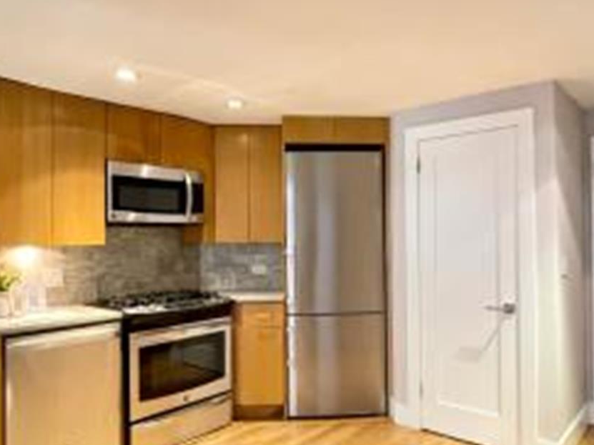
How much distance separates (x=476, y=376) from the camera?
335cm

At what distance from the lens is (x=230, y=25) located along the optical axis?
2272 millimetres

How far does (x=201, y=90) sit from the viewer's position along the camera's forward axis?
3.30m

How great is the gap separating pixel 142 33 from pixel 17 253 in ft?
5.98

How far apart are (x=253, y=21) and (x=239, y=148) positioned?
2.01m

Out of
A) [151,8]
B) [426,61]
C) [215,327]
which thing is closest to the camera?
[151,8]

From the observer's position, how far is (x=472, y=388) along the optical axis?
133 inches

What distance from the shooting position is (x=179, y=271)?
4.37m

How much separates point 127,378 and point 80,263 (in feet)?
3.06

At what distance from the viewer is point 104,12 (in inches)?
85.7

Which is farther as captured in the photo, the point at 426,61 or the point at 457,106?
the point at 457,106

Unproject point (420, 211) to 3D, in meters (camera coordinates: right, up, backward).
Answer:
(0.87, 0.07, -3.66)

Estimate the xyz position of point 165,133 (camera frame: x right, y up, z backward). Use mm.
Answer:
(-938, 637, -3895)

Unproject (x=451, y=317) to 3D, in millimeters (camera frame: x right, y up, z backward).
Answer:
(1039, -640, -3485)

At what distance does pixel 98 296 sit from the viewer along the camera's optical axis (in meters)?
3.83

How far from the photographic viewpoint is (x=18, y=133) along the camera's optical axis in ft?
10.3

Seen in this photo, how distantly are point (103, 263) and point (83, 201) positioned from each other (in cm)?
62

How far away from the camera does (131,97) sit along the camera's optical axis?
3492 mm

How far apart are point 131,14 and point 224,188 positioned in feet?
6.80

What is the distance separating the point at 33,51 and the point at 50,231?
3.61 feet

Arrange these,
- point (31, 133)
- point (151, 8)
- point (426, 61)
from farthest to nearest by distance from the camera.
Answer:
point (31, 133) → point (426, 61) → point (151, 8)

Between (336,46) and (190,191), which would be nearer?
(336,46)
